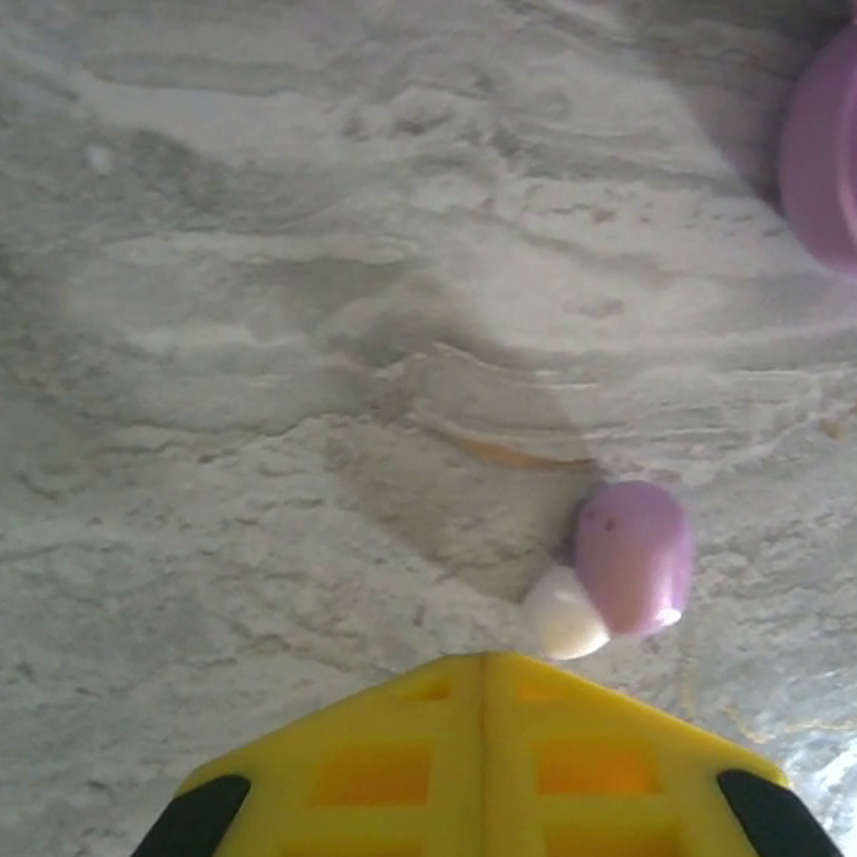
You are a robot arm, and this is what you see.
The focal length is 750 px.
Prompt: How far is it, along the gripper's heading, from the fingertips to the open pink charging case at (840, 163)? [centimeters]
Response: 2.7 cm

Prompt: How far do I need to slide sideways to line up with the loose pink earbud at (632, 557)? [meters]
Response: 0.021 m right

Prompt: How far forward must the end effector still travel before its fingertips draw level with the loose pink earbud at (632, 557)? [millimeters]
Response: 13 mm

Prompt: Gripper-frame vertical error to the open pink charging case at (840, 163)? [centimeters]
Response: 6.0 cm up

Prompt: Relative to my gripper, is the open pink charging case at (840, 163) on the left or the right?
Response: right

